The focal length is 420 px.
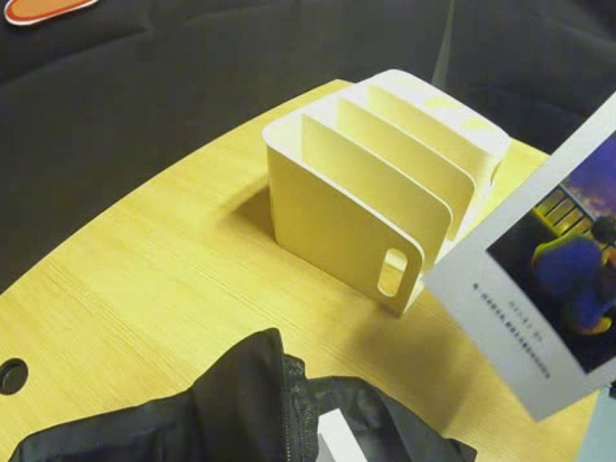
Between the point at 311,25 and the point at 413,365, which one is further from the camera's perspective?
the point at 311,25

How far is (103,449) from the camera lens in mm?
308

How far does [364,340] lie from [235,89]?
536mm

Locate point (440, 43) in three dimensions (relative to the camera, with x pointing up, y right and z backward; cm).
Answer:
(55.1, 32.7, -91.1)

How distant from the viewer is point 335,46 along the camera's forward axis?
786 millimetres

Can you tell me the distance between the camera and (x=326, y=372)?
44.5cm

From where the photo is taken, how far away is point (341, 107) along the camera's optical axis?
581mm

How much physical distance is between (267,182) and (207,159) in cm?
13.2

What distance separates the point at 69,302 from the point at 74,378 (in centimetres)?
12.8

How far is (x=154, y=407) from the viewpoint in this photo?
35.7cm

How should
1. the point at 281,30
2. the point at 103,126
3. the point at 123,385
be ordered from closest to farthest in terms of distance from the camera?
the point at 123,385 < the point at 103,126 < the point at 281,30

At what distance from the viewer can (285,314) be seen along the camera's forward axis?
0.501 metres

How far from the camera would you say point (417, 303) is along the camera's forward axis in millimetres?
531

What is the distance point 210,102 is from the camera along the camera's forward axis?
2.225ft

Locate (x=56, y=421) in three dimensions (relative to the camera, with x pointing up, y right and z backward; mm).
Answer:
(-229, -289, -362)

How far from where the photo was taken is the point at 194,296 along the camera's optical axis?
510mm

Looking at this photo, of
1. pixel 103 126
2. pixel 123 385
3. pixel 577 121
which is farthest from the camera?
pixel 577 121

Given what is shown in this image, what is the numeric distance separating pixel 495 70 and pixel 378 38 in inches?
17.01

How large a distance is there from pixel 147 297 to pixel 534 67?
125.5cm

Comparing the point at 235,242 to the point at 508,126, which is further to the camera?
the point at 508,126

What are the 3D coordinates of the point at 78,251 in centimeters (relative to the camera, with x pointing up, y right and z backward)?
(-1.9, -33.7, -55.3)

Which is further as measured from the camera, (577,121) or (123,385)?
(577,121)

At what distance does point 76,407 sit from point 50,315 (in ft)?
0.523
